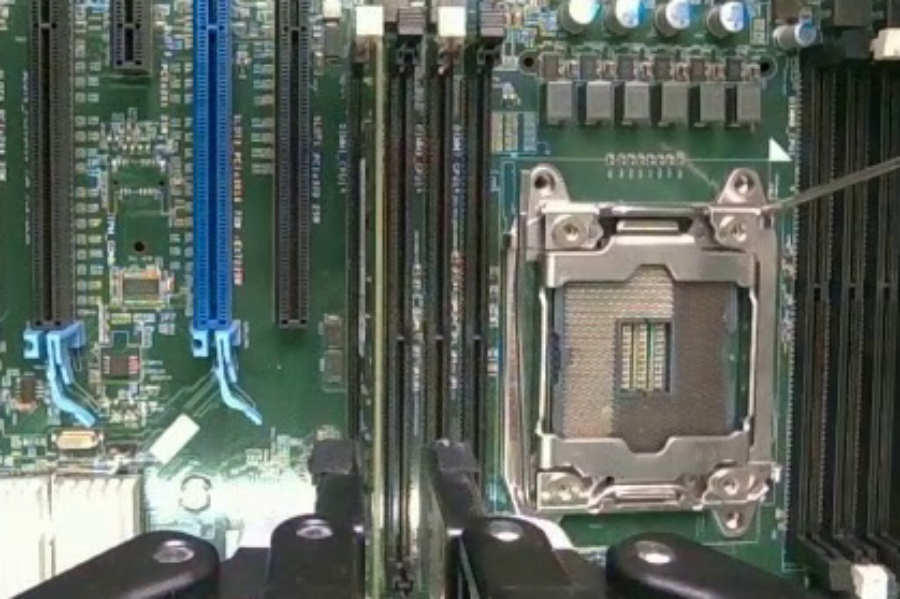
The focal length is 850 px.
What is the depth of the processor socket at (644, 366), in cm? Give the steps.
Actual size ≈ 8.2 cm
Opposite edges: (641, 510), (648, 207)
Apparent size = sqrt((648 - 641)^2 + (510 - 207)^2) = 303 px
Depth = focal length * actual size / apparent size = 850 * 8.2 / 303 = 23.0 cm
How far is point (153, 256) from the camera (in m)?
0.221
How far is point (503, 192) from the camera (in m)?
0.227
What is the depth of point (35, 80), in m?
0.211
